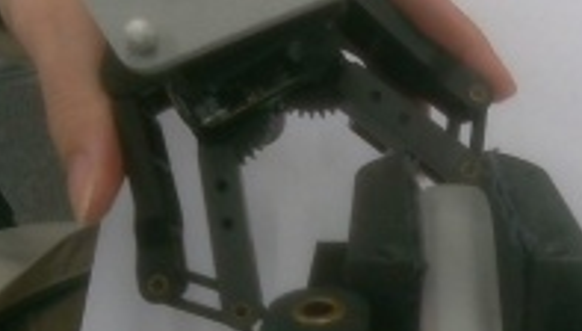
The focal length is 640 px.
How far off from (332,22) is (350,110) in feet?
0.08

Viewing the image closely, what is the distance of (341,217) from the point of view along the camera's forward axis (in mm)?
304

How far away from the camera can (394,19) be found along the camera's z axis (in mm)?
183

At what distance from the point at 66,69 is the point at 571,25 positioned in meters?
0.28

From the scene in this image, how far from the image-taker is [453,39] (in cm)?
20.4

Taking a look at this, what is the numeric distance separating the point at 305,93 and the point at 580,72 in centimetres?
21.0

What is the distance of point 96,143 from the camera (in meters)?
0.17

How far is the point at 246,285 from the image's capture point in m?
0.17

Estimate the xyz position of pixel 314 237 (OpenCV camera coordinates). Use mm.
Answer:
(12, 34, 300)

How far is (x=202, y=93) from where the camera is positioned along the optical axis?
17.0 centimetres

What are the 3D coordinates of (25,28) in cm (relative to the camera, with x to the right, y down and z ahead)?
(-7.2, -3.8, 18.9)

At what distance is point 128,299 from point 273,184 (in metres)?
0.09

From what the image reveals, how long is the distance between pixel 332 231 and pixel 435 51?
5.28 inches

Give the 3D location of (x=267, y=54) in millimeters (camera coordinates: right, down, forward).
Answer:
(-5, -29, 171)

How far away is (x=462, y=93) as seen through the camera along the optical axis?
180 millimetres

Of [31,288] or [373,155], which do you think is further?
[31,288]

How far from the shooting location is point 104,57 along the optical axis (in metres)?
0.18

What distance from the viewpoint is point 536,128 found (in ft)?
1.01

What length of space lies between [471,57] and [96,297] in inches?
8.03
